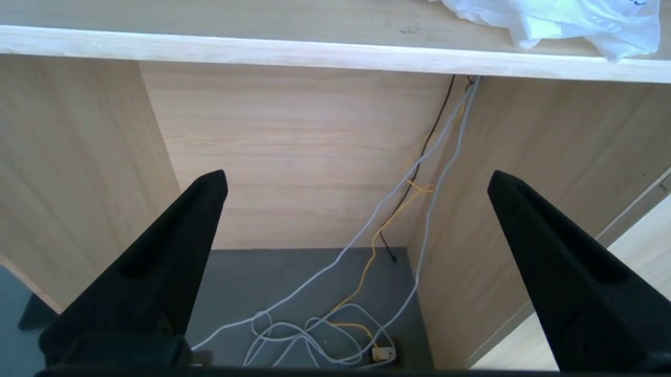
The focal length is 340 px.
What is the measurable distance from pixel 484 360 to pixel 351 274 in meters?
0.476

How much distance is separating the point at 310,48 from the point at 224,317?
0.958 m

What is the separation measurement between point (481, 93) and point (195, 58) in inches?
25.05

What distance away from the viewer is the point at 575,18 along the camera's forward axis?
0.236 metres

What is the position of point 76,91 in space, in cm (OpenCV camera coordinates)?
(-38.2, -16.5, 52.4)

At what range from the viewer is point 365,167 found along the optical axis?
0.940 meters

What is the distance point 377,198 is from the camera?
1.032m

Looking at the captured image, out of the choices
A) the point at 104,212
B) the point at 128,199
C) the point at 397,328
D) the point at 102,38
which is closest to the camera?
the point at 102,38

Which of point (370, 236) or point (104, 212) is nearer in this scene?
point (104, 212)

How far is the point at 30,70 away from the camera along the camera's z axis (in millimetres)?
446

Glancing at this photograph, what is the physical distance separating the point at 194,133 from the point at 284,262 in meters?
0.520

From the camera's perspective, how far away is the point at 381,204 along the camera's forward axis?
1049mm

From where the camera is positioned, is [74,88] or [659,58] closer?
[659,58]

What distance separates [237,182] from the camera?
0.954 metres

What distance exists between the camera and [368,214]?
108.4 cm

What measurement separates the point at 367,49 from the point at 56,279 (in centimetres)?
53.0

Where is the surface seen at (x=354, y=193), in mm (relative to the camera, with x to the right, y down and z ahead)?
(72, -19, 1012)

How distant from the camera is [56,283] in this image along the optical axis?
49.7cm

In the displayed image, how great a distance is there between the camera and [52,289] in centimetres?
49.2

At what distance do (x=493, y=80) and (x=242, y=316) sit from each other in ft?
2.966

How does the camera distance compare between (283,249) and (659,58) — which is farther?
(283,249)

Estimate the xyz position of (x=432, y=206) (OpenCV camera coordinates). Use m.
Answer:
(0.288, 0.019, 0.974)

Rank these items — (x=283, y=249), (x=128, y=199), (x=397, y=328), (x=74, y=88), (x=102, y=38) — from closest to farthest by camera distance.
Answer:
(x=102, y=38), (x=74, y=88), (x=128, y=199), (x=397, y=328), (x=283, y=249)
